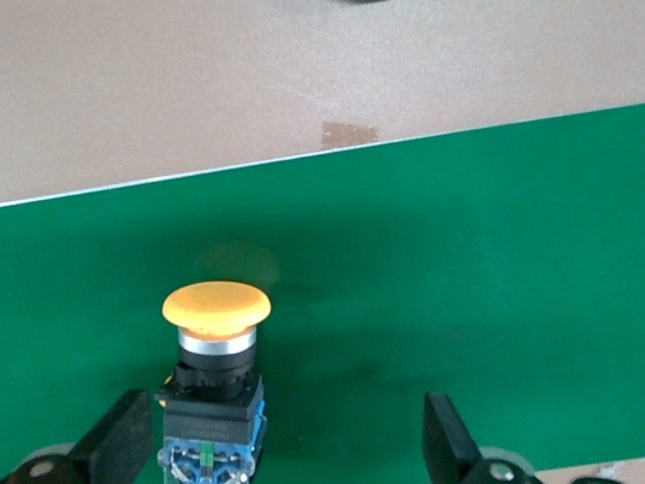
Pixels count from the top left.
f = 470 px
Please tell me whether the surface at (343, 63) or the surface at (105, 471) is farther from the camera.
the surface at (343, 63)
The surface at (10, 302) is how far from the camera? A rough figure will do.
around 0.19 m
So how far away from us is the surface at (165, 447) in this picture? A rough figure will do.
around 0.16 m
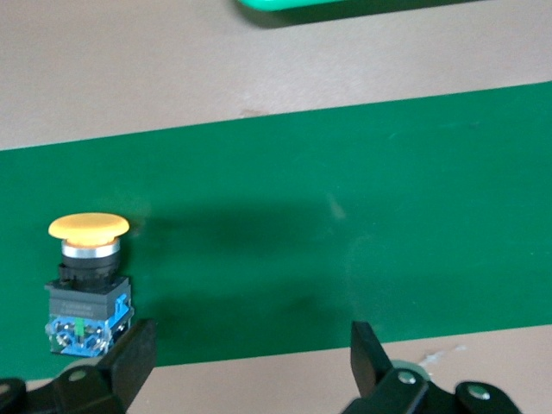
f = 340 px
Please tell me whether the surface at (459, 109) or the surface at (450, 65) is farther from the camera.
the surface at (450, 65)
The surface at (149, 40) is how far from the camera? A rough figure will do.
around 0.25 m
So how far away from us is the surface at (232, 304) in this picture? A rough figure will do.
around 0.21 m
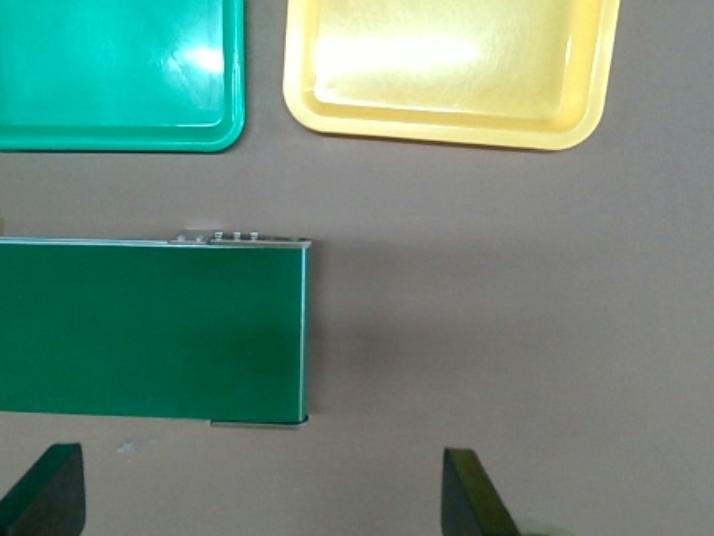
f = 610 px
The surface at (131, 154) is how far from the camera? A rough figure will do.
around 0.53 m
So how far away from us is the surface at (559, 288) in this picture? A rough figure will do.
around 0.57 m
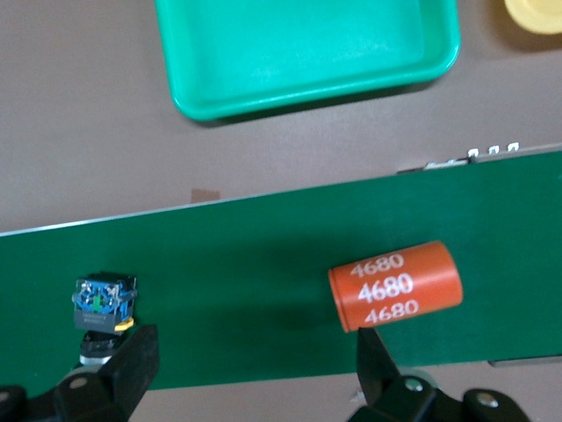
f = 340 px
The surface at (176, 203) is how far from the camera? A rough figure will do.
around 0.34 m
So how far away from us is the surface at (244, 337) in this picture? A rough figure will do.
around 0.27 m
